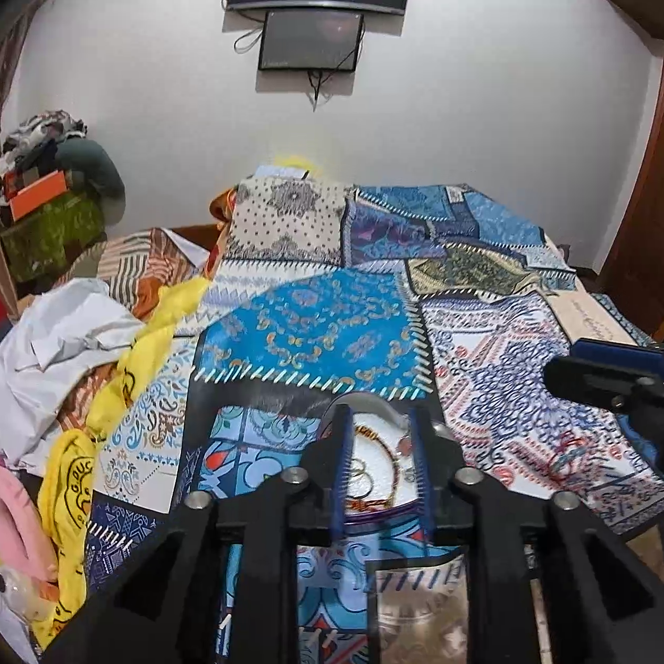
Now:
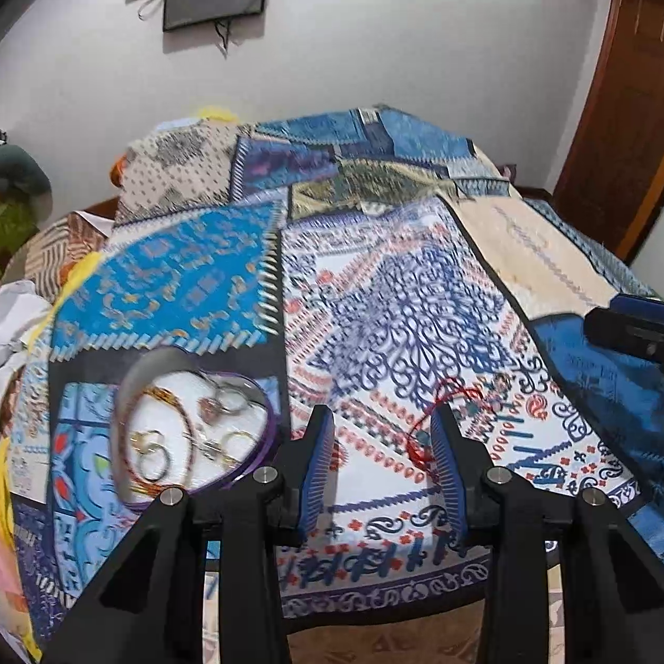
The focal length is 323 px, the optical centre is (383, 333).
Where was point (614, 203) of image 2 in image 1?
[656, 286]
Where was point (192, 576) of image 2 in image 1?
on the gripper
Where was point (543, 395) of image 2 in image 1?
[618, 445]
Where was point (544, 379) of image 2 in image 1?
[618, 436]
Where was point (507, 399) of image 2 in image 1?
[598, 447]
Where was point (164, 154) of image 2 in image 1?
[279, 201]
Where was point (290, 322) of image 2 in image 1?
[440, 384]
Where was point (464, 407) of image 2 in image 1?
[575, 450]
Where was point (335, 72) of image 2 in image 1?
[414, 140]
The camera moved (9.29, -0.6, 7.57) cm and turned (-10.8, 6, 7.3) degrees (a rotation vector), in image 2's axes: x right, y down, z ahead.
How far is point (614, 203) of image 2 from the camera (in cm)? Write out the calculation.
Same point in image 1: (656, 286)
Lens distortion: too large to triangulate
Depth: about 137.2 cm
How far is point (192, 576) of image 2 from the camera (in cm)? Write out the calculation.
Same point in image 1: it moves with the camera, so can't triangulate
Depth: about 5.0 cm
